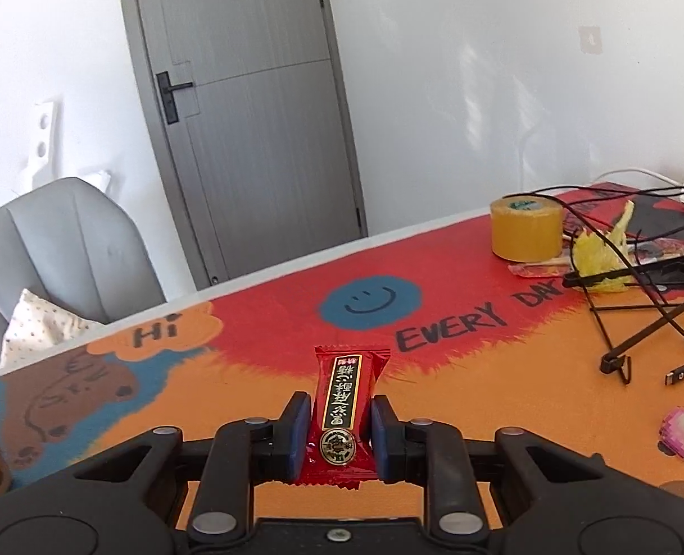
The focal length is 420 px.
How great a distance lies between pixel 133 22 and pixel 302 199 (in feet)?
3.723

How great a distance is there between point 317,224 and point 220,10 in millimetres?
1105

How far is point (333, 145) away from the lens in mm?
1871

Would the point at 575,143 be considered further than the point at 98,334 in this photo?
Yes

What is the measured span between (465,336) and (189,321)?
26.9 cm

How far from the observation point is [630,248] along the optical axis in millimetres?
359

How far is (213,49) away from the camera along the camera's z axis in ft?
4.978

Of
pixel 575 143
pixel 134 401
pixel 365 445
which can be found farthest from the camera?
pixel 575 143

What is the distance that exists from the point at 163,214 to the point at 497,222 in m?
1.624

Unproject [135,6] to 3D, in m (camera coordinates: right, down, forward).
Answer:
(-0.842, -1.137, 1.312)

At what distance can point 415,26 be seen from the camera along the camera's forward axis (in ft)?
3.561

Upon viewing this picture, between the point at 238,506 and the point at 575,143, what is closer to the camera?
the point at 238,506

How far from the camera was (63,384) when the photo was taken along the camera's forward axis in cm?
33.8

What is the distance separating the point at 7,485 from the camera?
0.218 metres

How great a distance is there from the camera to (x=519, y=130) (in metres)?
0.864

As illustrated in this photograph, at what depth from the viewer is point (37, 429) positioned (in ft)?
0.930

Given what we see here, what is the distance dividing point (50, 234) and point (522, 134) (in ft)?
3.482

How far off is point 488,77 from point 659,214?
59.5 cm

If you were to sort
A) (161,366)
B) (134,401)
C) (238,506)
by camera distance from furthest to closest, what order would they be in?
(161,366) → (134,401) → (238,506)

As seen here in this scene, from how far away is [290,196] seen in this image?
189.8cm

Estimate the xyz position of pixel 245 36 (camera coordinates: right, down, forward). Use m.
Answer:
(-0.405, -1.031, 1.539)

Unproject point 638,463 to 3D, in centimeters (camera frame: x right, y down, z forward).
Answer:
(17.1, 10.4, 17.8)

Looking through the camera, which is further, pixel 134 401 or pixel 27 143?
pixel 27 143
